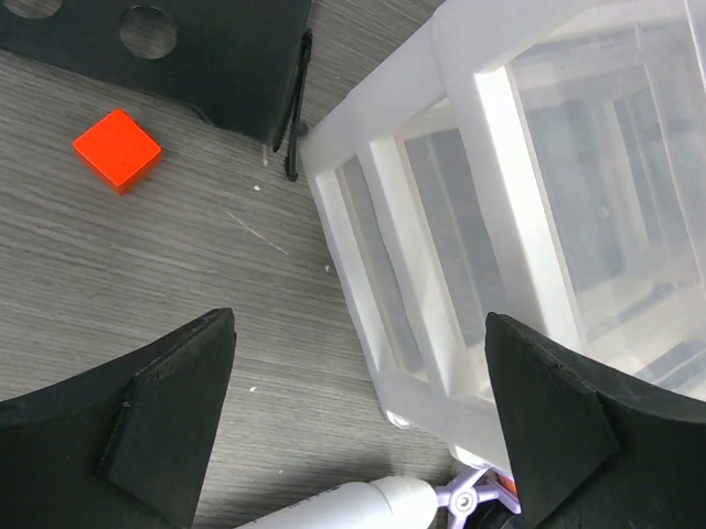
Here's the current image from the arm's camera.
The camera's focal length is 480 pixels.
(1) How far is the white bottle @ (x=392, y=501) from the end of the gripper fingers?
A. 8.3 centimetres
B. 12.8 centimetres
Solution: B.
(2) How far do I shift left or right to line up with the small red cube @ (x=115, y=148)?
A. left 10.1 centimetres
B. right 10.1 centimetres
Solution: A.
(3) Going 12 centimetres along the direction the fingers point: short of the small red cube @ (x=115, y=148) still?
A. Yes
B. No
Solution: B.
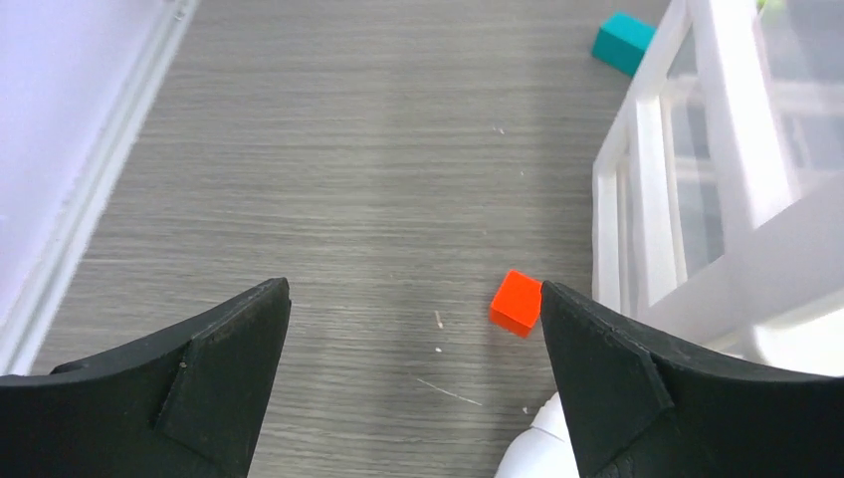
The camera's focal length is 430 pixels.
(4) How far is the white bottle @ (x=540, y=453) from the end of the gripper fingers?
A. 6.5 centimetres
B. 14.3 centimetres
C. 9.6 centimetres
D. 4.4 centimetres
Solution: C.
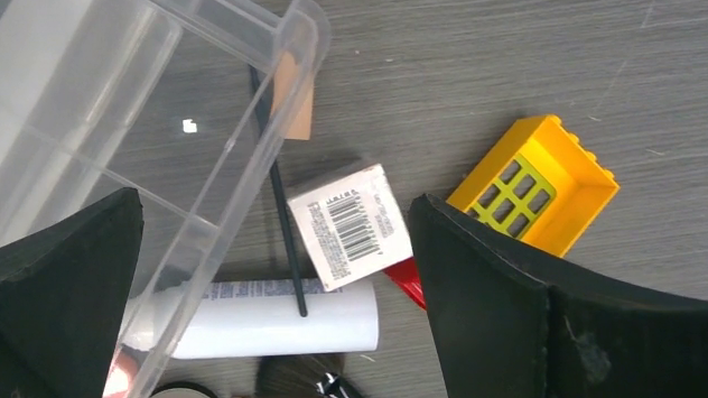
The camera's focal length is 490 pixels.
(5) How far is the white bottle @ (x=248, y=324) from the end of the gripper fingers?
A. 22.1 centimetres
B. 15.4 centimetres
Solution: B.
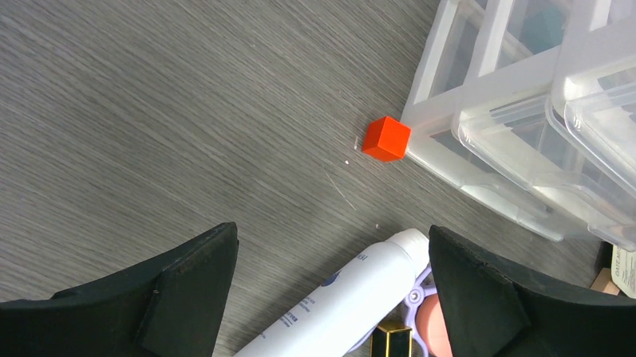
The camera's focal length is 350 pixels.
(6) How far is the white bottle @ (x=309, y=339) from the end of the gripper fingers?
A. 8.6 centimetres
B. 75.8 centimetres
C. 36.7 centimetres
D. 17.8 centimetres
Solution: A.
